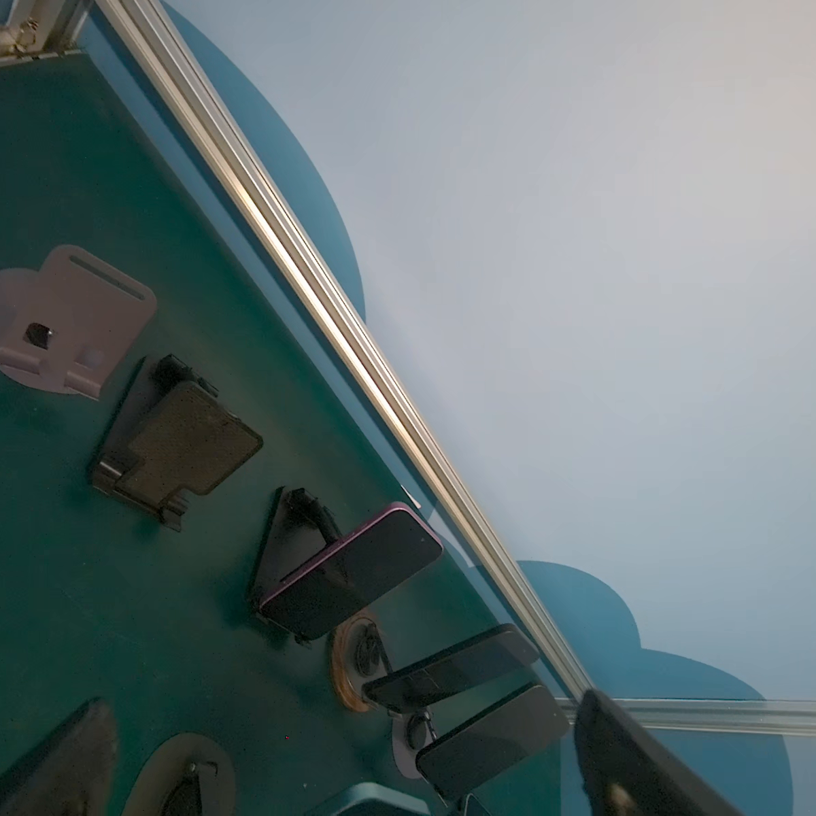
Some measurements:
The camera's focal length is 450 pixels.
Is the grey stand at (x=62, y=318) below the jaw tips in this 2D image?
No.
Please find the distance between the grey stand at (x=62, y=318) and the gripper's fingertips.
About 0.260 m.
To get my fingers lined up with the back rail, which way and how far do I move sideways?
0.001 m to the left.
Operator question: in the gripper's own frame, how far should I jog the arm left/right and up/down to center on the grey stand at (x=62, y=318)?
0.157 m to the left and 0.035 m up.
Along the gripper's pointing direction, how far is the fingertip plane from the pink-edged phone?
About 0.219 m.
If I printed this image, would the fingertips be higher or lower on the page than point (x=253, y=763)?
Higher.
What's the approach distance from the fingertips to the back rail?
About 0.395 m.
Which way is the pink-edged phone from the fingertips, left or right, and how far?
0.009 m to the right.
